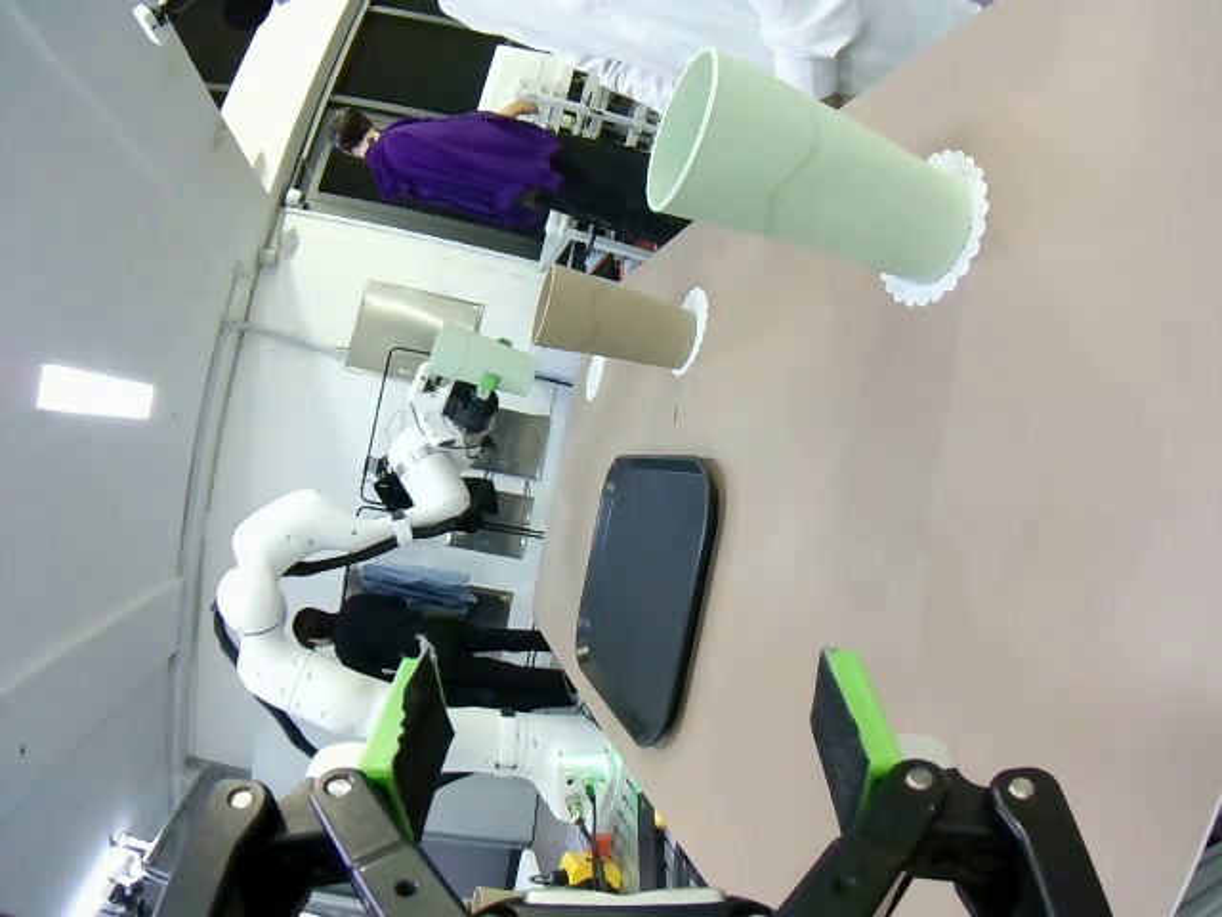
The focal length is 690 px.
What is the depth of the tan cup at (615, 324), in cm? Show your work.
Real size: about 7.1 cm
Edges: (609, 355), (623, 286)
Size in the image = sqrt((623 - 609)^2 + (355 - 286)^2) = 70 px
Depth = focal length * real size / size in the image = 690 * 7.1 / 70 = 70.0 cm
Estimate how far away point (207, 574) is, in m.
4.07
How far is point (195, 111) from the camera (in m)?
2.64
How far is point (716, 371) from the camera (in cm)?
62.4
